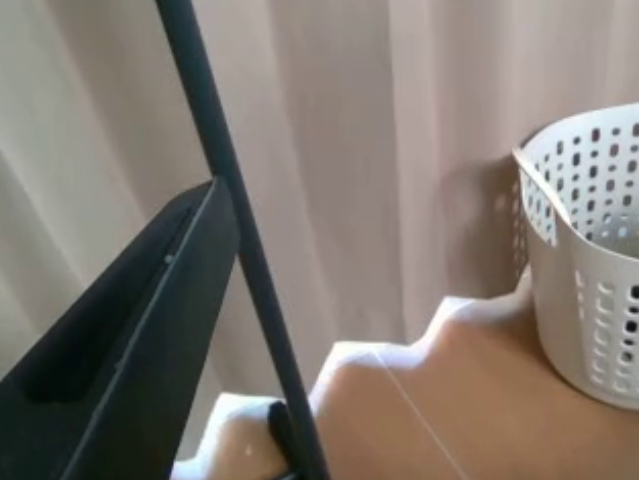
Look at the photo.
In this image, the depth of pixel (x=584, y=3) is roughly 858 mm.
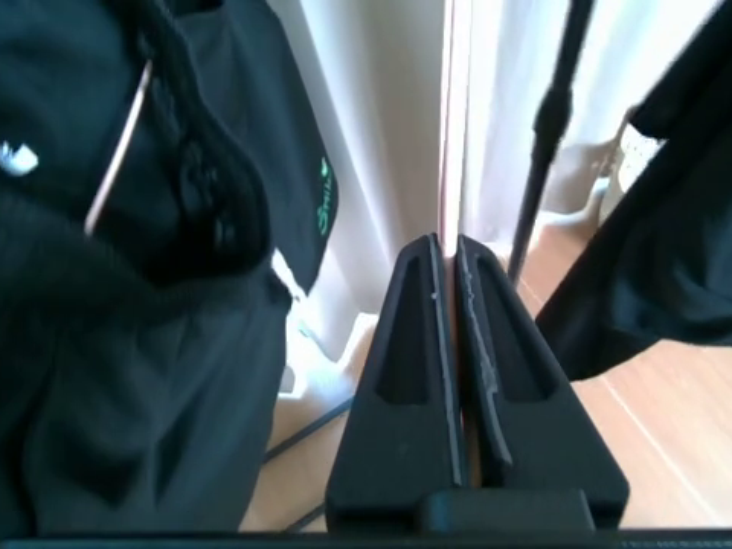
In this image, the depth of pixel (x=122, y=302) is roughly 212 mm.
